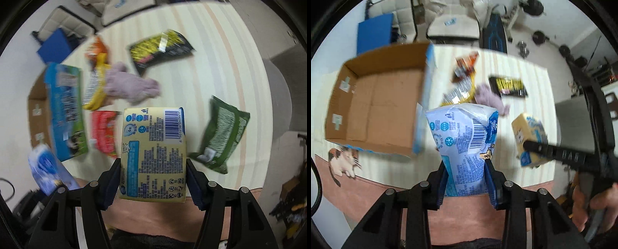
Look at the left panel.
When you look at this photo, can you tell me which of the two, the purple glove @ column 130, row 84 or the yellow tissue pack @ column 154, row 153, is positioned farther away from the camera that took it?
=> purple glove
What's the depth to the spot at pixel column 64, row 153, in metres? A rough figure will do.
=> 0.22
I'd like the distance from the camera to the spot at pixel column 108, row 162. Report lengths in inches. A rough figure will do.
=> 11
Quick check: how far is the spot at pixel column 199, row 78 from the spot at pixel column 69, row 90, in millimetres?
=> 296
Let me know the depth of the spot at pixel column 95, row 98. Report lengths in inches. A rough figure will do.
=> 9
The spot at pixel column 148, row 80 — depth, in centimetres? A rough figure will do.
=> 19
